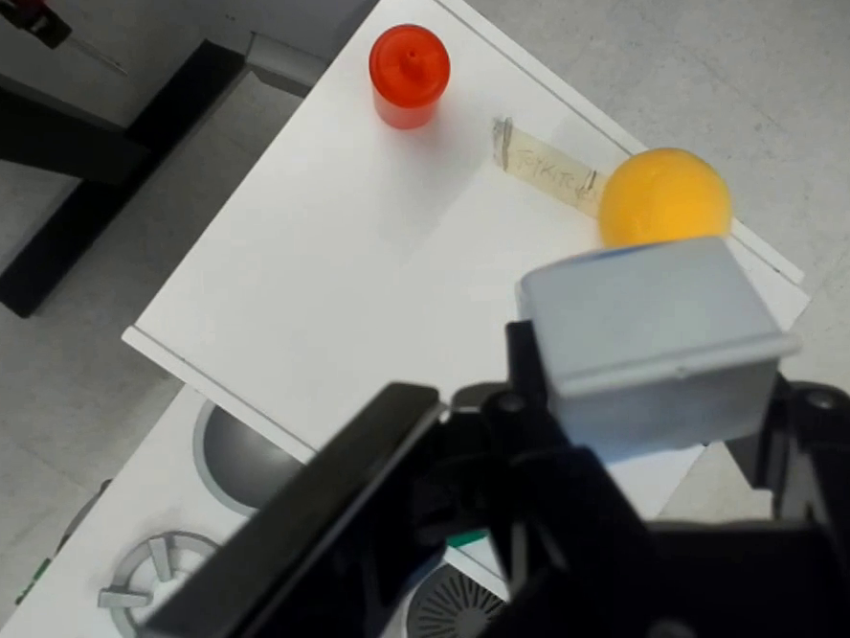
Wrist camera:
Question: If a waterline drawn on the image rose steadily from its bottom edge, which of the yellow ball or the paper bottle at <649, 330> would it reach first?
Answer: The paper bottle.

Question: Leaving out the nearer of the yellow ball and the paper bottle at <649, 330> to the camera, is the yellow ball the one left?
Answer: Yes.

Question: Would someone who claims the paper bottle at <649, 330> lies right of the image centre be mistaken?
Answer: No.

